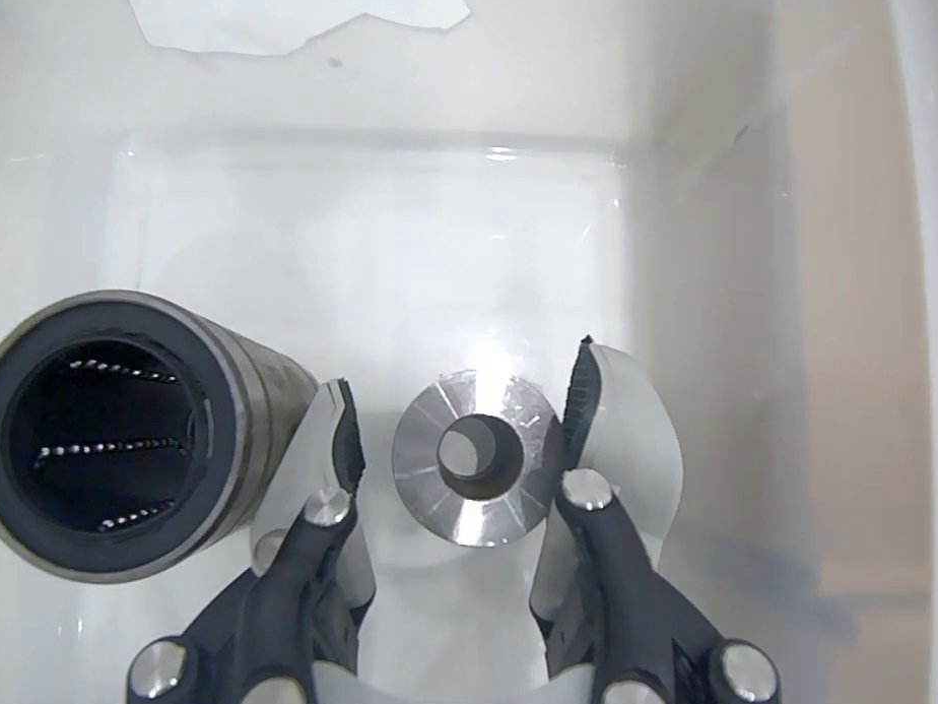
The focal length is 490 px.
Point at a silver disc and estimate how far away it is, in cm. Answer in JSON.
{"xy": [476, 445], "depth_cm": 10.9}
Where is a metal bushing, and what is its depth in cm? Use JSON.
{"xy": [79, 423], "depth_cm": 9.4}
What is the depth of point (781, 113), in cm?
9.6
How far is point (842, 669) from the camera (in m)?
0.08
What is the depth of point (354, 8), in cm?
16.7
